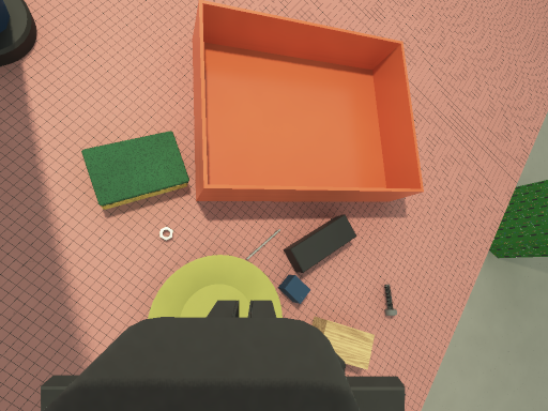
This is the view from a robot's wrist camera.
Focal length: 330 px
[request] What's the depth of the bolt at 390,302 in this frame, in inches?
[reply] 17.1
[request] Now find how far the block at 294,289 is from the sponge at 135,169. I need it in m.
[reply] 0.217
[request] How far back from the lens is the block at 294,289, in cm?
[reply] 38.1
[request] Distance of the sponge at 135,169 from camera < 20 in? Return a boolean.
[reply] True
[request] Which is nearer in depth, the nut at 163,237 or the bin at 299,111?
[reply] nut
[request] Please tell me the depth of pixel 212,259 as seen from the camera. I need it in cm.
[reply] 36.4
